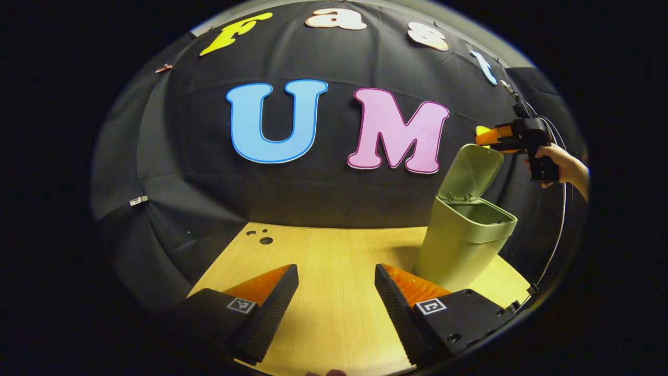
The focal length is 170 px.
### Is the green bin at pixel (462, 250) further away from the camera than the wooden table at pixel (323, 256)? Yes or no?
No.

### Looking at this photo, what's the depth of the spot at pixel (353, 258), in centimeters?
Looks like 53.0 cm.

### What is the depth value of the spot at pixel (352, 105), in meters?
Depth: 0.421 m.

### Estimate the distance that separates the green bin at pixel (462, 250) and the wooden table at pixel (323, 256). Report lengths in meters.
0.430 m or so.

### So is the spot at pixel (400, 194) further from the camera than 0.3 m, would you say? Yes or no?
Yes.

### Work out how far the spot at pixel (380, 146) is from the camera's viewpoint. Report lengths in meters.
Depth: 0.491 m.

